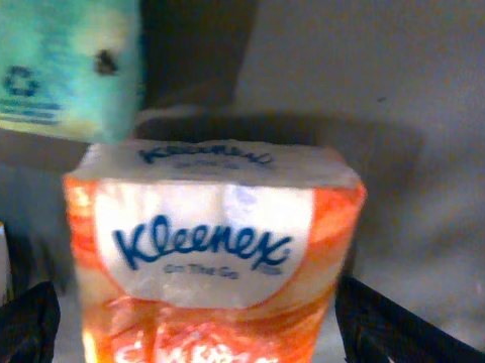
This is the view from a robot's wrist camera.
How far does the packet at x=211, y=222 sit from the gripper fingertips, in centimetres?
Approx. 4.1cm.

